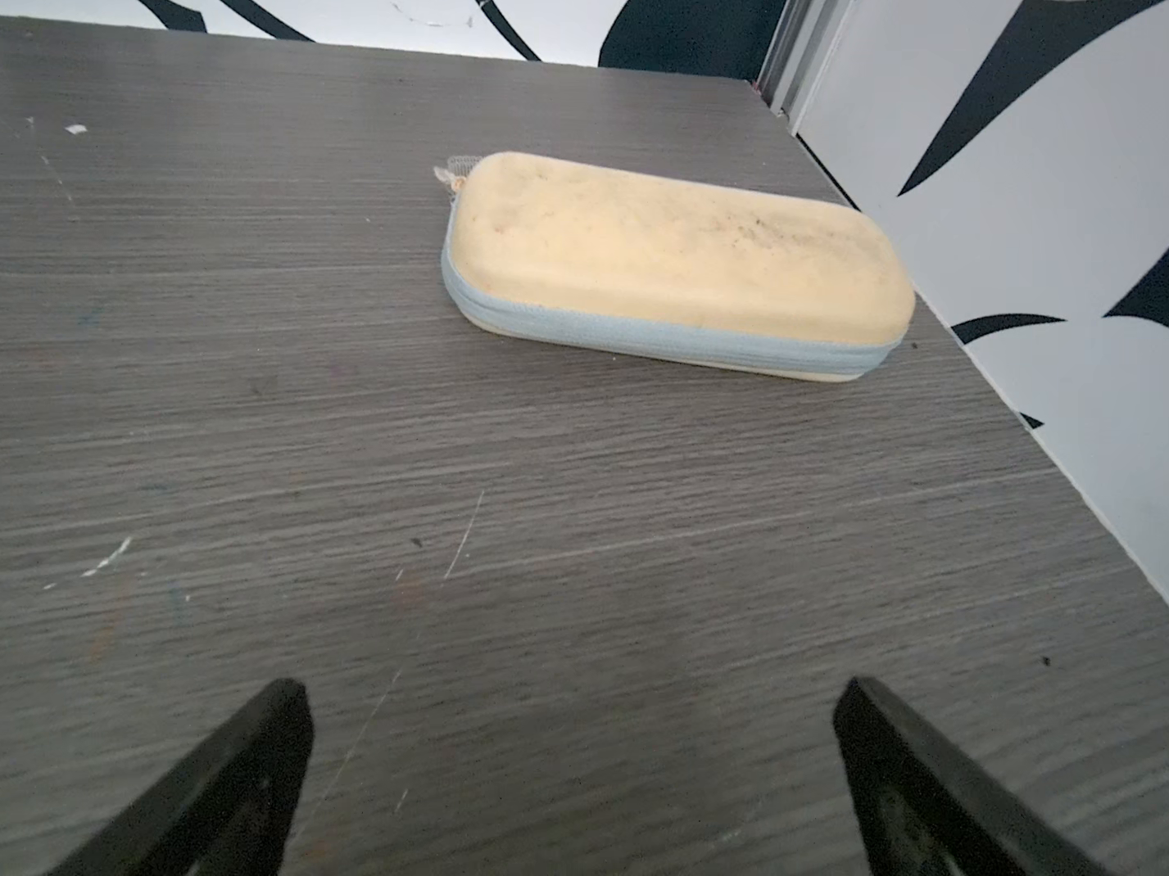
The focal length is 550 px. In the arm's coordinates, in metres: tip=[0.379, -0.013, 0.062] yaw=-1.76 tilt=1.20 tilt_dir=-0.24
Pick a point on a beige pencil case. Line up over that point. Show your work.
Beige pencil case: pixel (588, 256)
Spot straight below the gripper: (545, 765)
Gap right in the image ≈ 0.008 m
Gap up in the image ≈ 0.135 m
Image right, in the arm's axes = (cos(yaw), sin(yaw)) = (cos(-1.76), sin(-1.76)) = (-0.188, -0.982)
Image up, in the arm's axes = (-sin(yaw), cos(yaw)) = (0.982, -0.188)
Move = gap right · image right + gap up · image up = 0.008 · (-0.188, -0.982) + 0.135 · (0.982, -0.188) = (0.131, -0.033) m
New position = tip + move = (0.379, -0.013) + (0.131, -0.033) = (0.510, -0.046) m
Distance to move = √(0.131² + (-0.033)²) = 0.135 m
Lined up to begin with (within 0.02 m)? 0.135 ≥ 0.02, so no
